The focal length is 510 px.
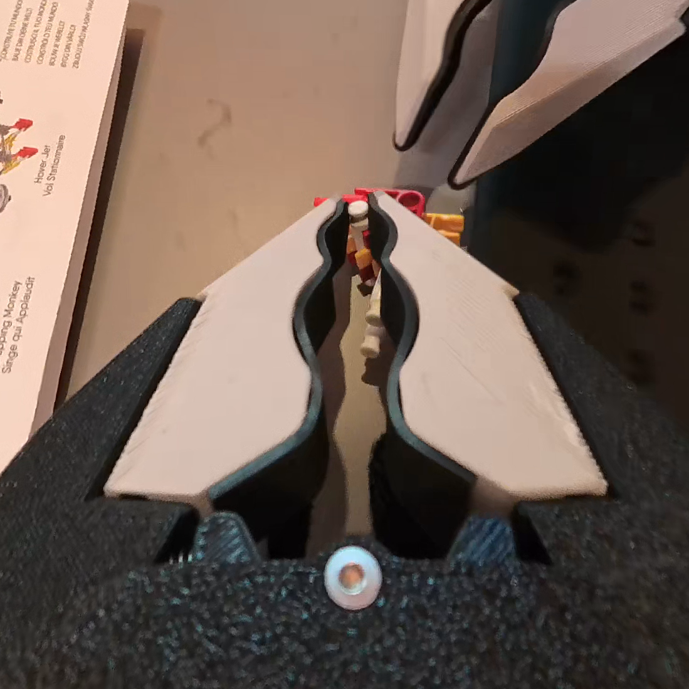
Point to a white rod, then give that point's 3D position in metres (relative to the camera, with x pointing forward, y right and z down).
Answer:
(372, 342), at (0.162, 0.010, -0.003)

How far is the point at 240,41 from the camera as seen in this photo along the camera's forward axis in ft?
0.59

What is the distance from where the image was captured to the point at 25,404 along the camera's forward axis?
14.9cm

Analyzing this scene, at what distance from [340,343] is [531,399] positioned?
0.313 feet

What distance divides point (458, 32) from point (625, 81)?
86mm

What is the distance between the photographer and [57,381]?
0.518 ft

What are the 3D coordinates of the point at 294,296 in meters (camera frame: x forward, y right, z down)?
(0.095, -0.009, -0.010)

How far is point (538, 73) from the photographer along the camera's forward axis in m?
0.11

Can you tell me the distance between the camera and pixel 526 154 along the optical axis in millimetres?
158

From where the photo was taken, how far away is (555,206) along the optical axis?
6.10 inches

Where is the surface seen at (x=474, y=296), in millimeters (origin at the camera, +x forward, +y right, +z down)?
(94, 25, -10)

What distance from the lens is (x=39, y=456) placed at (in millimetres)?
73

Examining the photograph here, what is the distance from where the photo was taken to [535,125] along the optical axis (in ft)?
0.40
